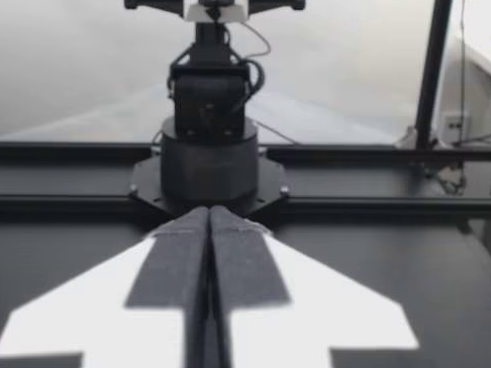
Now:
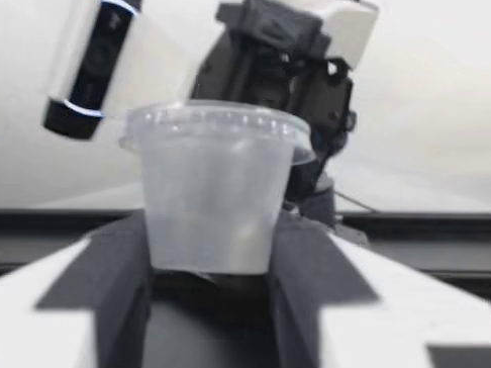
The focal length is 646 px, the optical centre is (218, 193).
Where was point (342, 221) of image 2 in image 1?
[266, 154]
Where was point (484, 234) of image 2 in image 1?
[376, 162]
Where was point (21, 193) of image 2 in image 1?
out of view
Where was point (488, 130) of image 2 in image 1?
[389, 72]
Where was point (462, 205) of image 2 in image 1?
[365, 134]
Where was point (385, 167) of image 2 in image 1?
[304, 101]
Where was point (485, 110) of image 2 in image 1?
[387, 55]
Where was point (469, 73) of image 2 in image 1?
[375, 24]
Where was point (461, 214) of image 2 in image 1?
[360, 146]
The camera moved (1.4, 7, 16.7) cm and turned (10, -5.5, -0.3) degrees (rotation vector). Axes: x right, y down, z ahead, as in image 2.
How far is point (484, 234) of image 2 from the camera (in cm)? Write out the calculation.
Match in image 1: (376, 162)
Lens distortion: small
Corrected for the turn = (376, 162) rotated by (-10, 5.5, 0.3) degrees = (445, 277)
Shift in y = 277 − 234 = 43 px
Pixels from centre = 277 − 193 = 84 px
Depth = (focal length × move down − pixels from centre × move ahead) ÷ shift = (646 × 7 − 84 × 16.7) ÷ 43 = (4522 − 1402.8) ÷ 43 = 3119.2 ÷ 43 = 72.5 cm
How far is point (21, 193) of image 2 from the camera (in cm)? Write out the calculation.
Match in image 1: out of view, so can't triangulate
Depth by eye ≈ 93.0 cm
